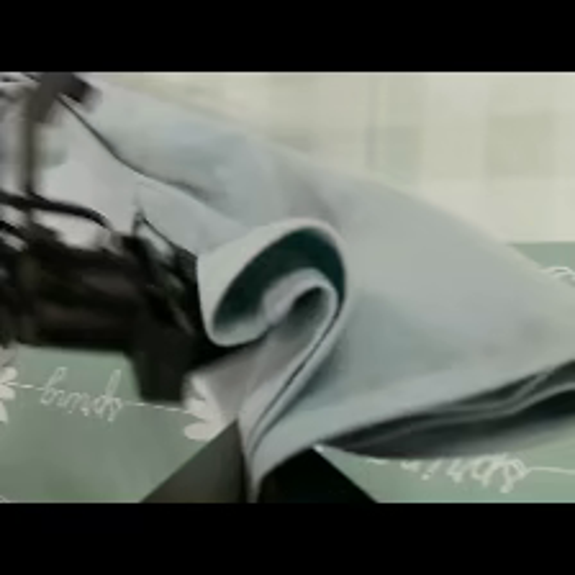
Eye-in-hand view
* **estimated depth of point x=471, y=91:** 40 cm.
* **est. distance point x=512, y=204 to point x=481, y=119:** 6 cm.
* **point x=512, y=204 range from camera:** 39 cm.
